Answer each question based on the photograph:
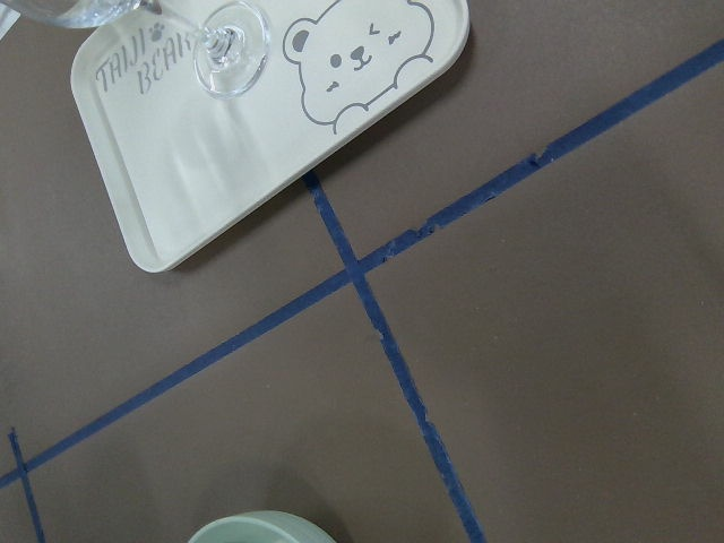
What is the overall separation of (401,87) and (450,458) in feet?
0.756

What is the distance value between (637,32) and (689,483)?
0.763 ft

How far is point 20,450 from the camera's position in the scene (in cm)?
49.6

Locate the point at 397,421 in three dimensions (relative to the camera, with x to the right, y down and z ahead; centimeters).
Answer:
(2.1, 9.5, 32.7)

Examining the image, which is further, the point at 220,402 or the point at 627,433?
the point at 220,402

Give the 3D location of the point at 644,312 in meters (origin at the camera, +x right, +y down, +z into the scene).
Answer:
(0.145, 0.022, 0.269)

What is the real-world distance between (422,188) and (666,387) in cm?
17.2

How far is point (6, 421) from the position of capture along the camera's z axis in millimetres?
508

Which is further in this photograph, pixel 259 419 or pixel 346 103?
pixel 259 419

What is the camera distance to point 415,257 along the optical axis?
325 millimetres

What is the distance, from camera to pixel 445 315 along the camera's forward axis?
0.316m

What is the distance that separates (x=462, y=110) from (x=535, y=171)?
0.059 metres

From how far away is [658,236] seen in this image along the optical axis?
10.53 inches

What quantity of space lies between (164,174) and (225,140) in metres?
0.065

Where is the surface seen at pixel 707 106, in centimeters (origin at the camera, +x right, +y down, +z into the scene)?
(17.2, -8.1, 26.0)

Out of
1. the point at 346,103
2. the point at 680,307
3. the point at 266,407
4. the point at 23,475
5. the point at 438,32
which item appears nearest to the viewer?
the point at 680,307

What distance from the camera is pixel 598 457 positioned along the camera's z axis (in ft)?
0.907

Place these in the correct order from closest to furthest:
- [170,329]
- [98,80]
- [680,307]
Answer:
1. [680,307]
2. [170,329]
3. [98,80]

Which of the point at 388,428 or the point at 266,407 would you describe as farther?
the point at 266,407

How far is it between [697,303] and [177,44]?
0.404 m

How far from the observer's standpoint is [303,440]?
35.7 centimetres

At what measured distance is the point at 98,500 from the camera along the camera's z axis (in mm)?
446

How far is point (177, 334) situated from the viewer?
412mm
